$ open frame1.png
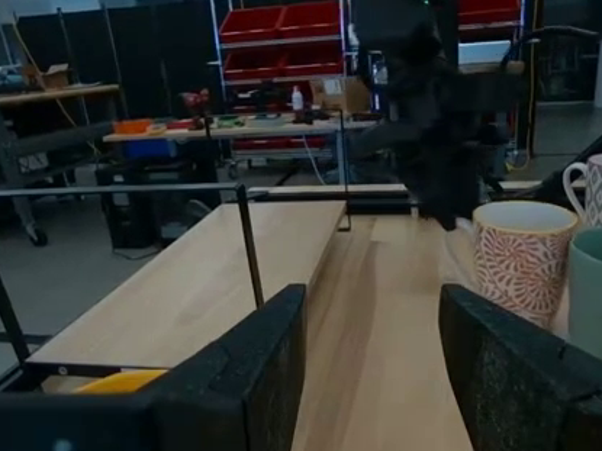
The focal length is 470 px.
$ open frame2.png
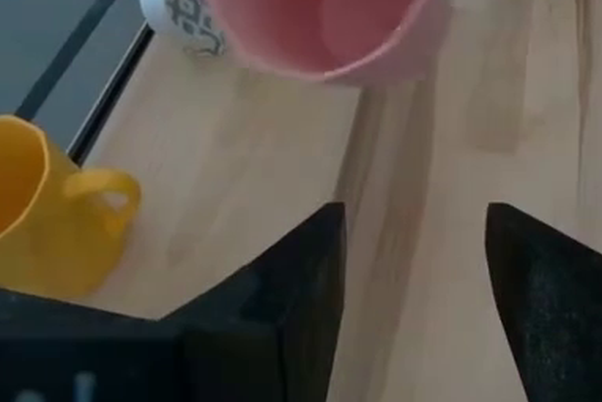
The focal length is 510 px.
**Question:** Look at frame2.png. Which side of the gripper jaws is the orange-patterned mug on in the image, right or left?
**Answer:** Left.

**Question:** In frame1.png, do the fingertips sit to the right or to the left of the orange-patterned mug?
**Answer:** Left.

